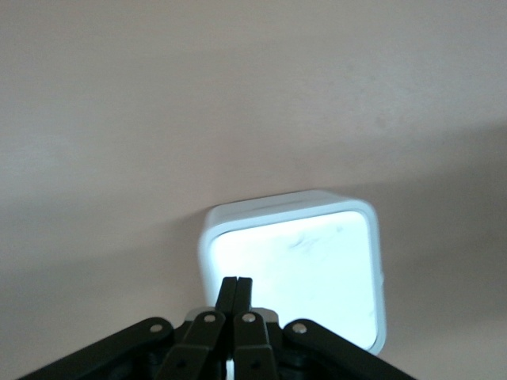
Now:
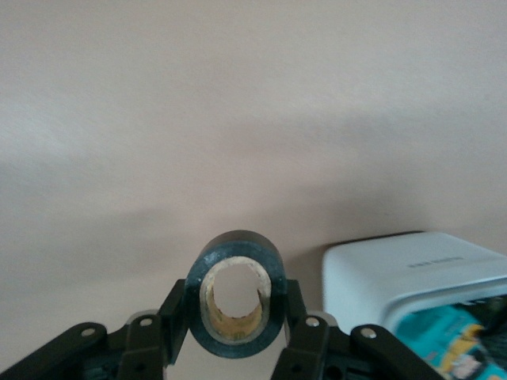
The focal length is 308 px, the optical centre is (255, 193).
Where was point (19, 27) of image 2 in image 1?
out of view
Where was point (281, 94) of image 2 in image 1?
[158, 76]
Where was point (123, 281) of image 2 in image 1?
[35, 244]
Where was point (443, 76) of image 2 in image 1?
[306, 51]
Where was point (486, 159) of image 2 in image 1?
[361, 123]
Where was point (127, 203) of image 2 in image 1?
[33, 176]
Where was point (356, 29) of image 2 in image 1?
[219, 17]
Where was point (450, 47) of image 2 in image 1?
[308, 26]
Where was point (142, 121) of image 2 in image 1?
[40, 106]
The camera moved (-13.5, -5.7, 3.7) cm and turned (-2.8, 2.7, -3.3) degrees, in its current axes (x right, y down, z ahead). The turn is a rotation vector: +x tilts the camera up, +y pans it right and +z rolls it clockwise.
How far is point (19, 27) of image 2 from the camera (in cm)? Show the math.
Same point in image 1: out of view, so can't triangulate
Estimated depth ≈ 23.7 cm
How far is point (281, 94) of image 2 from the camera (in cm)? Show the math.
Same point in image 1: (158, 76)
Lens distortion: small
Corrected for the turn = (158, 76) rotated by (2.8, -2.7, 3.3) degrees = (147, 50)
Shift in x = 147 - 281 = -134 px
Pixels from centre = 147 - 255 = -108 px
Depth = (focal length × move right - pixels from centre × move ahead) / shift = (308 × (-13.5) - (-108) × 3.7) / (-134) = (-4158 - (-399.6)) / (-134) = -3758.4 / (-134) = 28.0 cm
